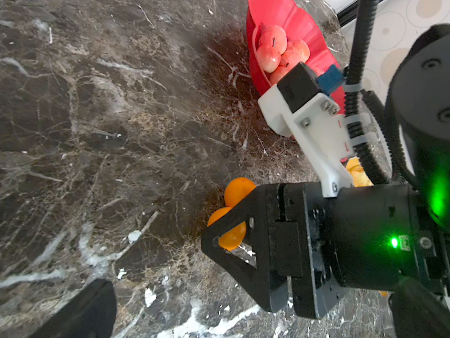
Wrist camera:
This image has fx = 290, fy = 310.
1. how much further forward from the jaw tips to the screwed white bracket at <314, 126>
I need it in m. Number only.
0.122
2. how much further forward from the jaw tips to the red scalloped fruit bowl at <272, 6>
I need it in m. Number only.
0.392
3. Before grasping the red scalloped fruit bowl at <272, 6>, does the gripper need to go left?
no
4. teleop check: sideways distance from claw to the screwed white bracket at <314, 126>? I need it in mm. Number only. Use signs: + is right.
44
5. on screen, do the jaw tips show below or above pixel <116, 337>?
above
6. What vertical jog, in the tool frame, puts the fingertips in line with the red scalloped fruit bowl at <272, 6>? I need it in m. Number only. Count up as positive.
0.053
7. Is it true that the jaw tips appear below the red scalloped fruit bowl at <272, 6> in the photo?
yes
